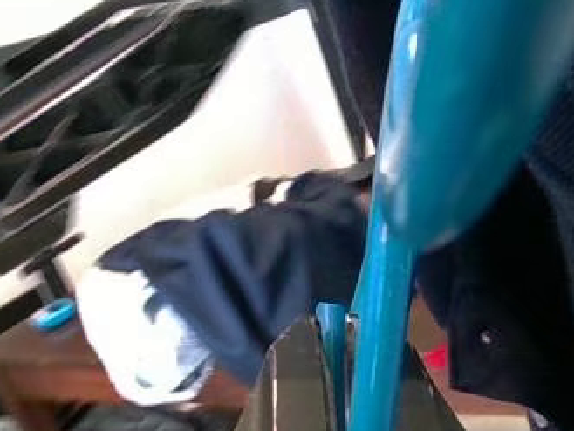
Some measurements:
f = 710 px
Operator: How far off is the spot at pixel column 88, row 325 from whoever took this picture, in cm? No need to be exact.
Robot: 72 centimeters, roughly.
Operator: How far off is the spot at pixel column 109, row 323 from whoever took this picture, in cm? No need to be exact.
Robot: 70 centimeters, roughly.
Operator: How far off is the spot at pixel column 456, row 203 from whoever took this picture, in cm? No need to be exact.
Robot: 6 centimeters, roughly.
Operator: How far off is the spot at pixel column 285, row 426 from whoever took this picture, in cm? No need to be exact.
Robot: 8 centimeters, roughly.
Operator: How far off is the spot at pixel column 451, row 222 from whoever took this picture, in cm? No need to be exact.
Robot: 6 centimeters, roughly.
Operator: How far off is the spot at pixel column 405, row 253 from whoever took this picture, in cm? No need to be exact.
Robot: 6 centimeters, roughly.
